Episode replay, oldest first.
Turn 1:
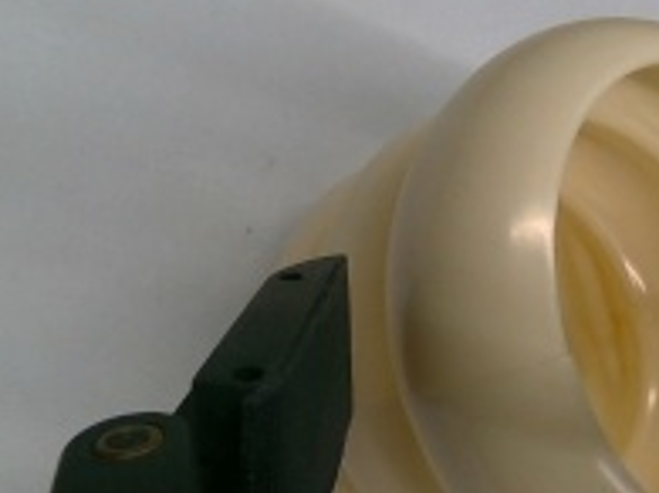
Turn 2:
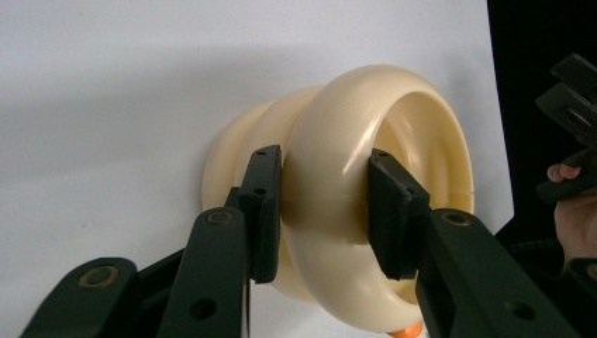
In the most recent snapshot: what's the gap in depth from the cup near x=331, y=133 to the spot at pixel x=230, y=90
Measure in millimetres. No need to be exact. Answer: Roughly 82 mm.
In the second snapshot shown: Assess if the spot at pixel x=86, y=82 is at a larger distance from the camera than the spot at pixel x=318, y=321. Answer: Nope.
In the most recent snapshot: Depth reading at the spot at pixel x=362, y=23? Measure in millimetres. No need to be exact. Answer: Roughly 249 mm.
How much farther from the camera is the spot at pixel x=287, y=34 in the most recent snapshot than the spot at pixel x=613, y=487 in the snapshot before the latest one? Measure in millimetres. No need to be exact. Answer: 110 mm.
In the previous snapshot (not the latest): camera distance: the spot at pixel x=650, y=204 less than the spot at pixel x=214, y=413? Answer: Nope.
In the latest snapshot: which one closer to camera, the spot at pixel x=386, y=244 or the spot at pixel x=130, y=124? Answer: The spot at pixel x=386, y=244.
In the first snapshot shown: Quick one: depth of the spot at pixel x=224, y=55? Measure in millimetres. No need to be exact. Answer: Roughly 196 mm.
